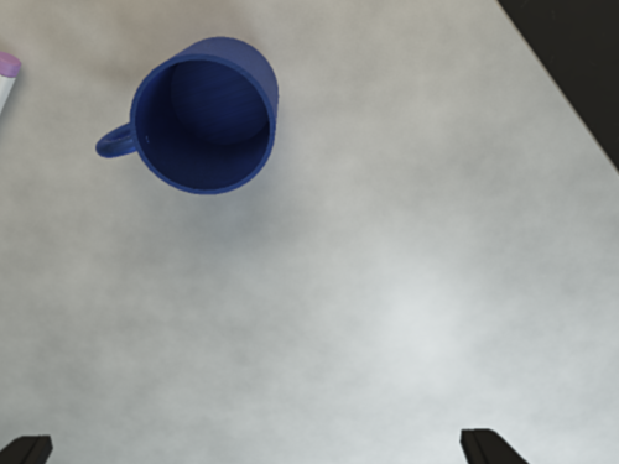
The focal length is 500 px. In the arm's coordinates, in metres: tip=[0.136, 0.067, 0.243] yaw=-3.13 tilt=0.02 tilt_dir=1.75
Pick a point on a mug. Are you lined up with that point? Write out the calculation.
Mug: pixel (202, 118)
Where the gripper would land: (278, 130)
Offset right in the picture ≈ -0.053 m
Offset up in the picture ≈ 0.012 m
Picture right, in the arm's axes = (cos(yaw), sin(yaw)) = (cos(-3.13), sin(-3.13)) = (-1.000, -0.012)
Picture up, in the arm's axes = (-sin(yaw), cos(yaw)) = (0.012, -1.000)
Move = offset right × picture right + offset up × picture up = -0.053 × (-1.000, -0.012) + 0.012 × (0.012, -1.000) = (0.053, -0.011) m
Target = tip + move = (0.136, 0.067) + (0.053, -0.011) = (0.189, 0.056) m
Length of the move = √(0.053² + (-0.011)²) = 0.054 m
Lined up (within 0.02 m)? 0.054 ≥ 0.02, so no
